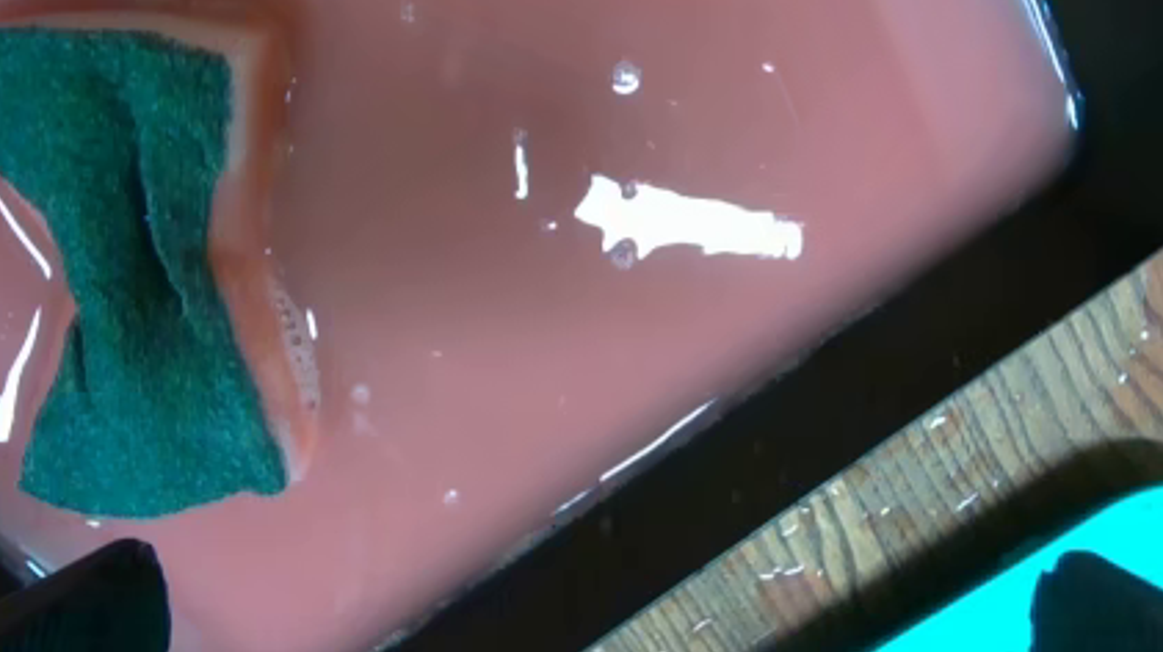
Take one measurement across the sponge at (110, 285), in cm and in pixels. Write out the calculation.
Real span ≈ 8.9 cm
Opposite edges: (73, 28), (143, 514)
Span in pixels = √((143 − 73)² + (514 − 28)²) = 491 px
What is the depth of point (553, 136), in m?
0.189
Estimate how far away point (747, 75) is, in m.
0.194
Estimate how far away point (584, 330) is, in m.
0.204
